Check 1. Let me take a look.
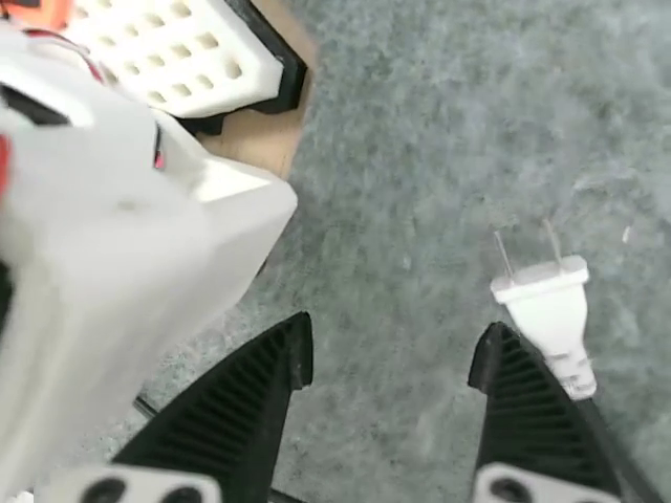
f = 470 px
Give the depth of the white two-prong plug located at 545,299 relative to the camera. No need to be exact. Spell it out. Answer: Thirteen centimetres
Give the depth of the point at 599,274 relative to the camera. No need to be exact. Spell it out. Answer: Fourteen centimetres
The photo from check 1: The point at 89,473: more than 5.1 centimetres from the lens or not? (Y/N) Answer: Y
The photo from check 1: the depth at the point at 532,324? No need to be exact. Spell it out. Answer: Fourteen centimetres
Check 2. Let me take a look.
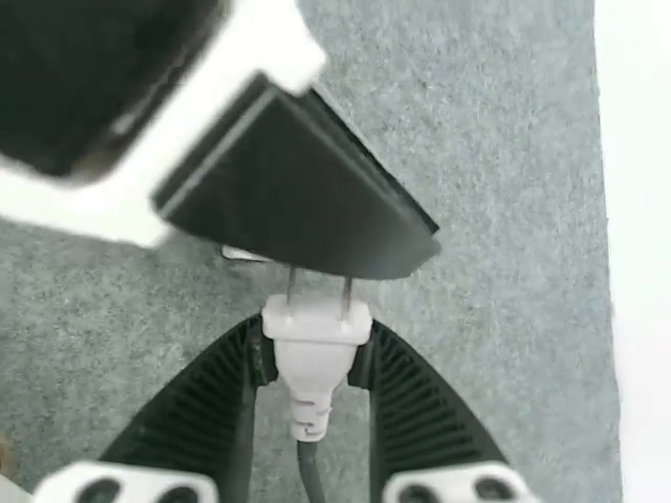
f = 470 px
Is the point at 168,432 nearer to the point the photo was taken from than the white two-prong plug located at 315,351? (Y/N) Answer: Y
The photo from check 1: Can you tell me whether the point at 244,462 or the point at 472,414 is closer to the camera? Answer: The point at 244,462
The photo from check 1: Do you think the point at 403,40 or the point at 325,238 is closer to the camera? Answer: The point at 403,40
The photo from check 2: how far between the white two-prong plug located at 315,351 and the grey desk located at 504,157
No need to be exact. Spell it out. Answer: Thirty-three centimetres
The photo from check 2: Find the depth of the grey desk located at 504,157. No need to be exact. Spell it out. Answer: Thirty-nine centimetres
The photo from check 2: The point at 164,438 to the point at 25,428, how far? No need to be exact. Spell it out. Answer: Twenty centimetres
